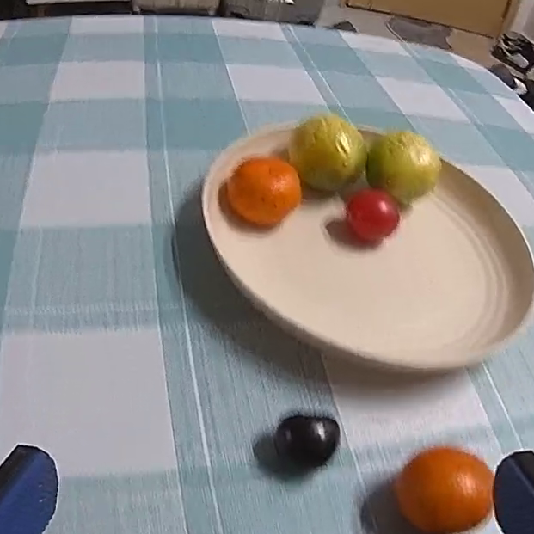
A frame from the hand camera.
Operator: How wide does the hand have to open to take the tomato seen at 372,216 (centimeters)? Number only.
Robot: 3.1
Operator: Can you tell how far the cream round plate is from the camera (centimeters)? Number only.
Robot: 28.9
